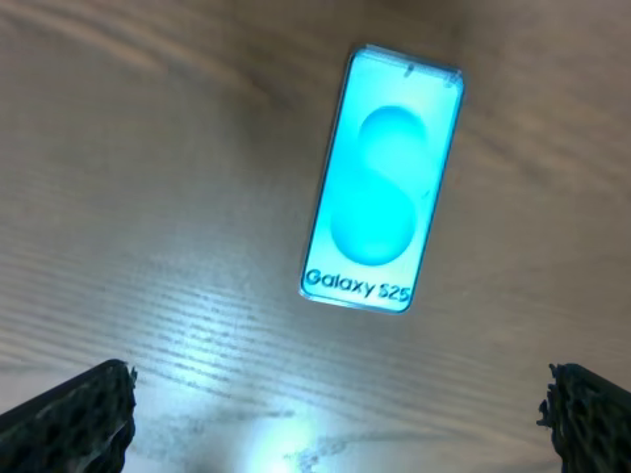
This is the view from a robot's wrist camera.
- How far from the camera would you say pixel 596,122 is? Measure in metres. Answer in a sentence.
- Relative to the camera, pixel 596,122 sits at a depth of 0.262 metres.
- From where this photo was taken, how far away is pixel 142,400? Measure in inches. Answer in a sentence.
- Pixel 142,400 has a depth from the camera of 10.3 inches.
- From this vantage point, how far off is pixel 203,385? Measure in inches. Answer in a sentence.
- From where the picture was taken, pixel 203,385 is about 10.4 inches away.
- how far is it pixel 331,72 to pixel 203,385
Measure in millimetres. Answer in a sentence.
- The distance separating pixel 331,72 and pixel 203,385 is roughly 202 millimetres.
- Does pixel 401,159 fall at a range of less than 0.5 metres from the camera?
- Yes.
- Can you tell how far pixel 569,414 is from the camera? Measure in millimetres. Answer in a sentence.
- The camera is separated from pixel 569,414 by 84 millimetres.
